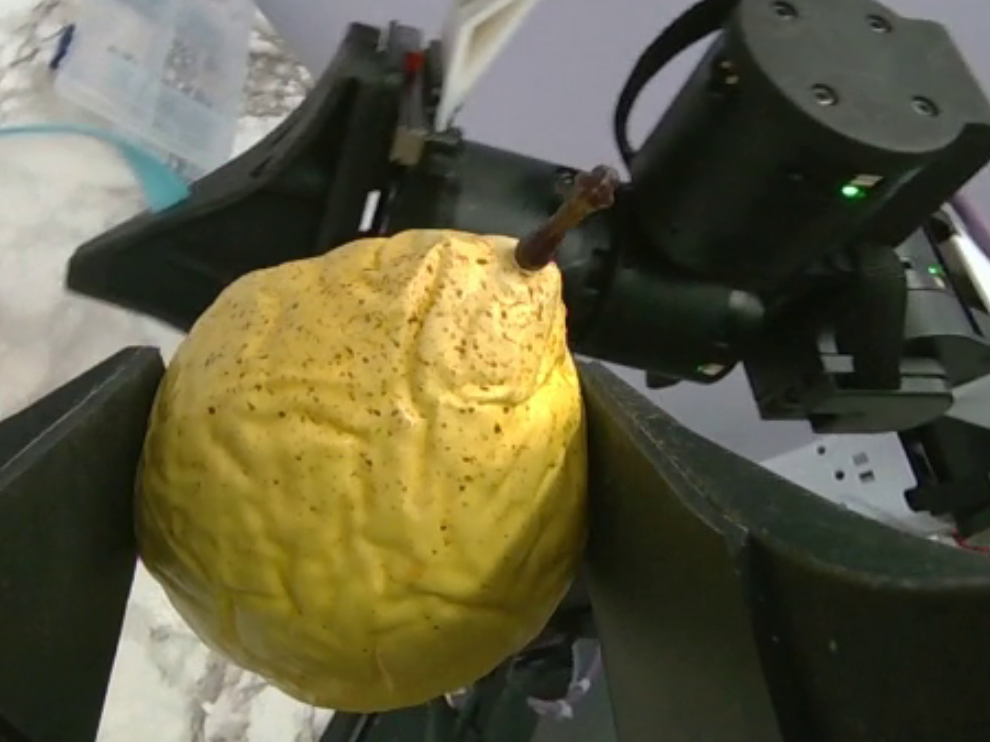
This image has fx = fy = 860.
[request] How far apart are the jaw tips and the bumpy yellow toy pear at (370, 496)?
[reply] 0.045 meters away.
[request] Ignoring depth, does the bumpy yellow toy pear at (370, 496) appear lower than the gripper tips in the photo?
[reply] Yes.
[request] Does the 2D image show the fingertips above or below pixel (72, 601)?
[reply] The fingertips appear above pixel (72, 601) in the 2D image.
